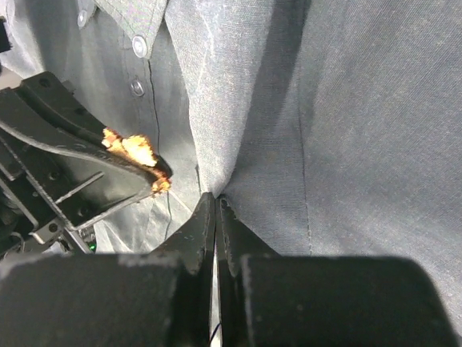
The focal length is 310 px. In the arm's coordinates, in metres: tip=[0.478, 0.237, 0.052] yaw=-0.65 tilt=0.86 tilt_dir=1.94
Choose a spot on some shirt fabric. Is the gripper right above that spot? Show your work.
Shirt fabric: at (298, 90)
Where the gripper would land: (245, 181)
Offset right in the picture ≈ 0.022 m
Offset up in the picture ≈ 0.051 m
Picture right, in the arm's axes = (cos(yaw), sin(yaw)) = (cos(-0.65), sin(-0.65)) = (0.796, -0.605)
Picture up, in the arm's axes = (-sin(yaw), cos(yaw)) = (0.605, 0.796)
Move = offset right × picture right + offset up × picture up = 0.022 × (0.796, -0.605) + 0.051 × (0.605, 0.796) = (0.048, 0.027) m
New position = tip + move = (0.478, 0.237) + (0.048, 0.027) = (0.526, 0.264) m
Length of the move = √(0.048² + 0.027²) = 0.055 m
Lined up (within 0.02 m)? 0.055 ≥ 0.02, so no
